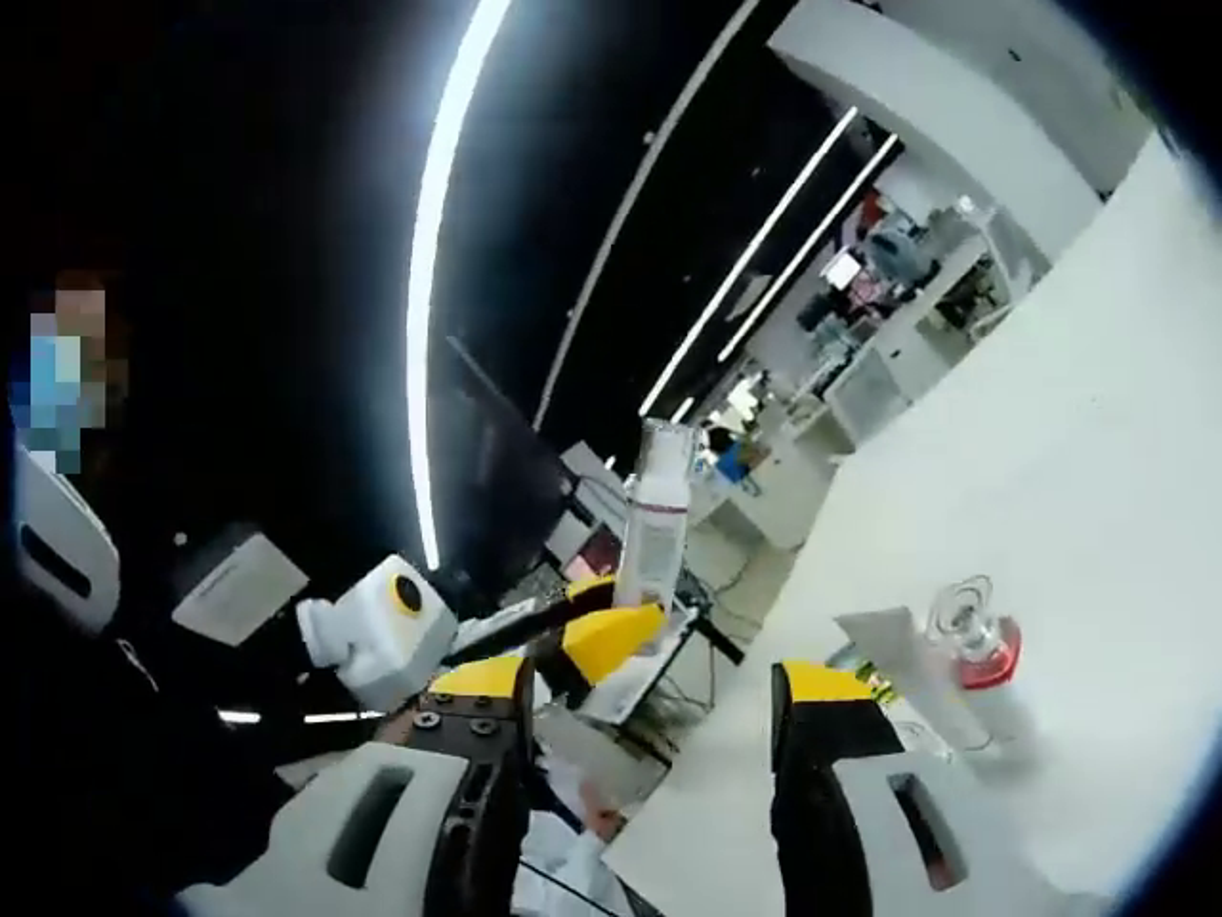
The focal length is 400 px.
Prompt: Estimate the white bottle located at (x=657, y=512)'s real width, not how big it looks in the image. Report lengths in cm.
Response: Roughly 2.8 cm.

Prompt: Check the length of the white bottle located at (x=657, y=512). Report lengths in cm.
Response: Roughly 8.8 cm.

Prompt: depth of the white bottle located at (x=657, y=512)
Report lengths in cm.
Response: Roughly 18.7 cm.

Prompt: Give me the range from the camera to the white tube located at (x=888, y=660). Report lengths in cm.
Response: Roughly 17.8 cm.

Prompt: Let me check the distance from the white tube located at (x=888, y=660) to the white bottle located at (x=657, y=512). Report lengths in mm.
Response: Roughly 160 mm.

